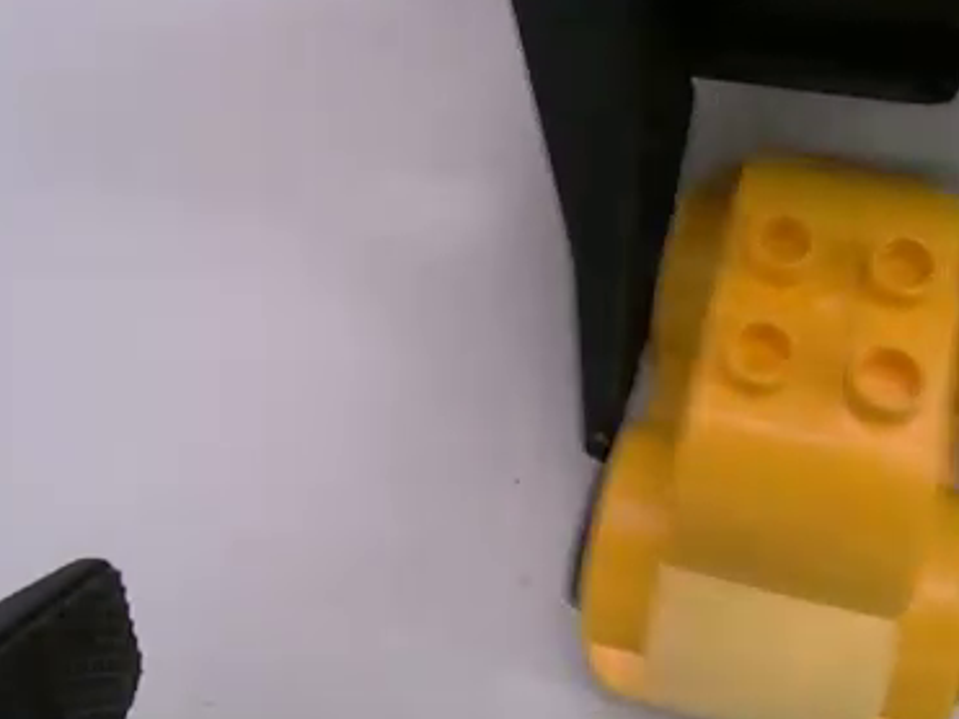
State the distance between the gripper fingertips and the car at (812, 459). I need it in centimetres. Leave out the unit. 5.1
